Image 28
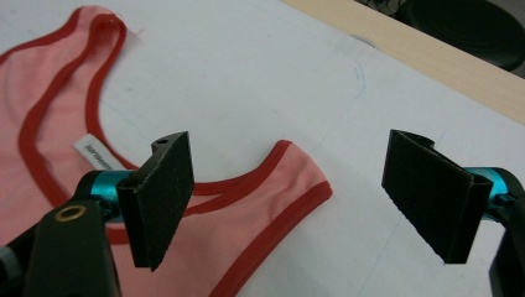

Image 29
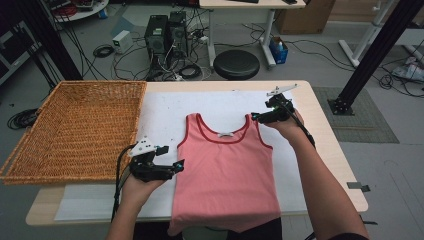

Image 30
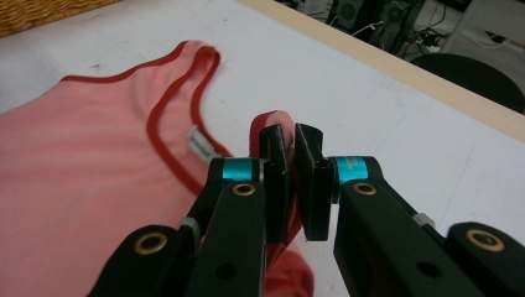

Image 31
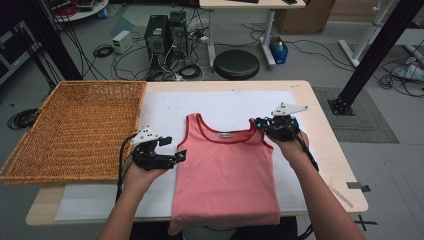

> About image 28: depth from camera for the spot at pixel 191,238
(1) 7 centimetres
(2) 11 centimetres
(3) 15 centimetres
(3) 15 centimetres
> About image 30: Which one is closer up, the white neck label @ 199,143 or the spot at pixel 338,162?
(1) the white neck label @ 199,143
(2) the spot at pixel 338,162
(2) the spot at pixel 338,162
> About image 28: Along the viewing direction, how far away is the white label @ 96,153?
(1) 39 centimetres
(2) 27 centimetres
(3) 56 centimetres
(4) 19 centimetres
(4) 19 centimetres
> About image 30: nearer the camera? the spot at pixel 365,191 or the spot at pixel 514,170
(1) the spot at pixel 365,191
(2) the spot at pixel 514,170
(1) the spot at pixel 365,191
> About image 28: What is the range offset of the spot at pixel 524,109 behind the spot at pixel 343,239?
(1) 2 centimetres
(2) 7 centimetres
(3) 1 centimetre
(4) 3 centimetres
(2) 7 centimetres
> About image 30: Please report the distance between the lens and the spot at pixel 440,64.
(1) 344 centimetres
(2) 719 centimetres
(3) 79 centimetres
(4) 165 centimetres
(3) 79 centimetres
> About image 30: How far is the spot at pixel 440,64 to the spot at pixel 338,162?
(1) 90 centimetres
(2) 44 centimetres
(1) 90 centimetres
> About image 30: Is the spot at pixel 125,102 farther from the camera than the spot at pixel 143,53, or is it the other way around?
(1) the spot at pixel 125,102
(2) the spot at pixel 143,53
(2) the spot at pixel 143,53
